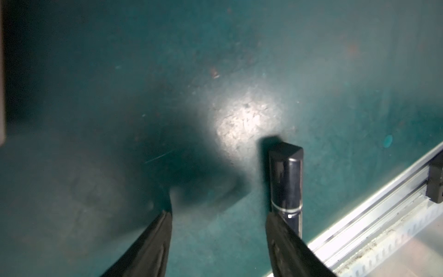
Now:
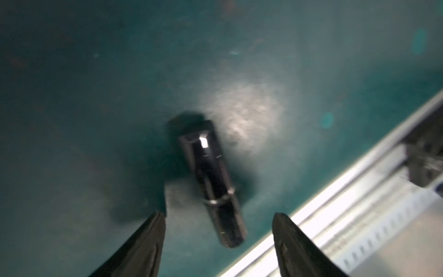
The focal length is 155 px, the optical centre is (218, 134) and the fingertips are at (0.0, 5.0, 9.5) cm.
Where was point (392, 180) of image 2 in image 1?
[415, 195]
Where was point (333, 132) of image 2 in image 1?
[389, 151]
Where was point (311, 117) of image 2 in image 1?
[378, 138]
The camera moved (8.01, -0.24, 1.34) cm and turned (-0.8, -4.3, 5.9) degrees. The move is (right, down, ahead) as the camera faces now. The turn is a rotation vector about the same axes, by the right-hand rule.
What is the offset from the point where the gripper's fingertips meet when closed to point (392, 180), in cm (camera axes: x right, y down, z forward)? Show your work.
Match in image 1: (415, 195)
Lens distortion: small
Without the rotation = (415, 195) rotated by (0.8, 4.3, -5.9) degrees = (454, 176)
Disparity in x = 454 − 392 = 62 px
Pixels from centre = 454 − 218 = 236 px
Depth = (focal length × move right − pixels from centre × move ahead) ÷ disparity = (155 × 8.01 − 236 × 1.34) ÷ 62 = (1241.55 − 316.24) ÷ 62 = 925.31 ÷ 62 = 14.9 cm
Right of the camera ≈ 16.7 cm
Down from the camera ≈ 4.2 cm
From the fingertips = (right, down, depth) − fingertips = (16.7, 4.2, 14.9) − (0.0, 5.0, 9.5) = (16.7, -0.8, 5.4) cm
If I closed now, would that point be between the fingertips? no
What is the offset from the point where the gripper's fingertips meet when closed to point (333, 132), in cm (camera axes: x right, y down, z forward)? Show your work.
Match in image 1: (389, 151)
Lens distortion: small
Without the rotation = (389, 151) rotated by (0.8, 4.3, -5.9) degrees = (418, 130)
Disparity in x = 418 − 333 = 85 px
Pixels from centre = 418 − 218 = 200 px
Depth = (focal length × move right − pixels from centre × move ahead) ÷ disparity = (155 × 8.01 − 200 × 1.34) ÷ 85 = (1241.55 − 268) ÷ 85 = 973.55 ÷ 85 = 11.5 cm
Right of the camera = (x − centre x) × depth ÷ focal length = (333 − 218) × 11.5 ÷ 155 = 8.5 cm
Down from the camera = (y − centre y) × depth ÷ focal length = (132 − 134) × 11.5 ÷ 155 = -0.1 cm
From the fingertips = (right, down, depth) − fingertips = (8.5, -0.1, 11.5) − (0.0, 5.0, 9.5) = (8.5, -5.1, 2.0) cm
If I closed now, would that point be between the fingertips? no
